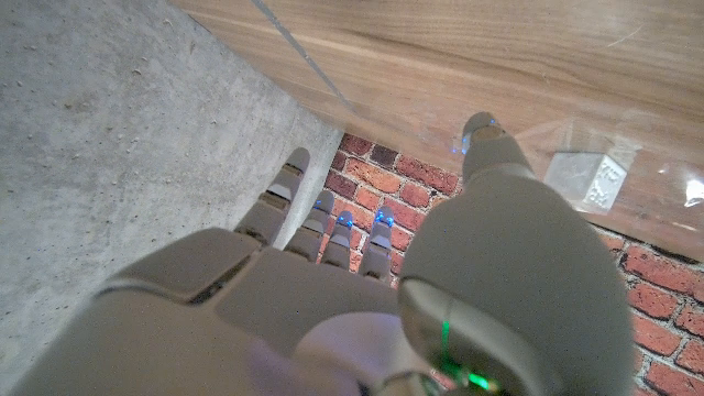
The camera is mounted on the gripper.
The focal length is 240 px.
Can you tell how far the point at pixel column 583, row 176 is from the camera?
28.0 centimetres
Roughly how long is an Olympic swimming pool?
An Olympic swimming pool is 50 metres long.
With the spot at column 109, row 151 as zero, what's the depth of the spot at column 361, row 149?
44.5 centimetres
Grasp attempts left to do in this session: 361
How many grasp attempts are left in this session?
There are 361 grasp attempts left.
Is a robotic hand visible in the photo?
Yes, a grey one.
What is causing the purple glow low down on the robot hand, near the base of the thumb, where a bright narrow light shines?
That bright light is green, not purple.
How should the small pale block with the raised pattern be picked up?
Gently, gripping it by opposite sides.
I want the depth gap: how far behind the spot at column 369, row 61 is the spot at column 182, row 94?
14.4 centimetres
